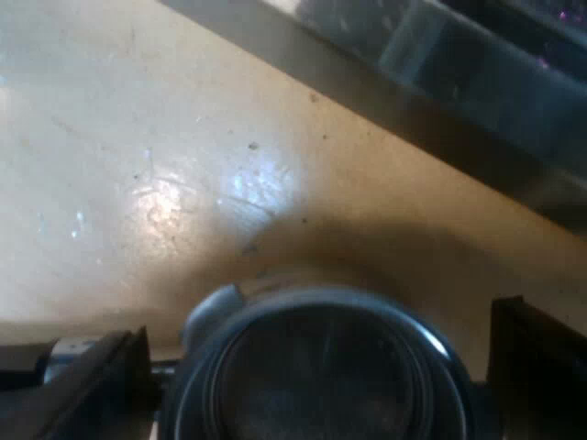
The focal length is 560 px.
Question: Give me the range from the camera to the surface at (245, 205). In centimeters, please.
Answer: around 13.3 cm

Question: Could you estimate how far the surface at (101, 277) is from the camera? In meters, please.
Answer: around 0.139 m

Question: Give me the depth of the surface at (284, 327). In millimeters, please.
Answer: around 124 mm

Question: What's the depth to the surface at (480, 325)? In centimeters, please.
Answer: around 13.5 cm

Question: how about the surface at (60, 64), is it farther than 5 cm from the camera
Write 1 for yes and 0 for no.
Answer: 1

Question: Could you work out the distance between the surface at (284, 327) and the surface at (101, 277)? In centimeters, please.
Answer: around 4.9 cm

